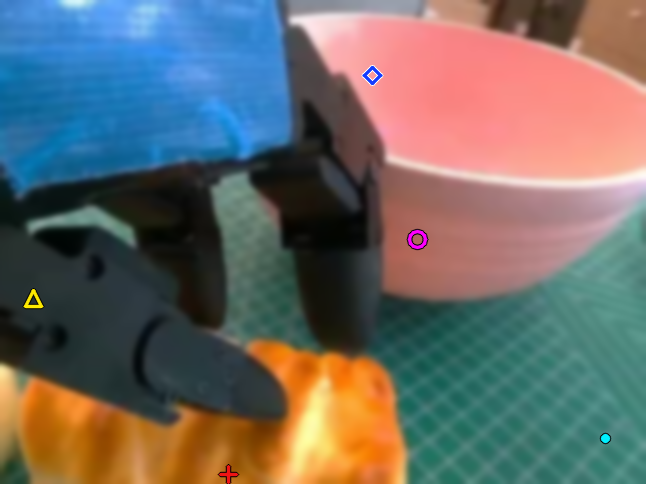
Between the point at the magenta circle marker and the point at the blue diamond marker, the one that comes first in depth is the point at the magenta circle marker.
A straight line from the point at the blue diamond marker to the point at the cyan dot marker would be 22 centimetres long.
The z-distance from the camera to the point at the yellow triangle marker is 7 centimetres.
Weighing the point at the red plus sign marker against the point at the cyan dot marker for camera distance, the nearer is the point at the red plus sign marker.
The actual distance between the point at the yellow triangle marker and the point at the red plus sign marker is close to 8 centimetres.
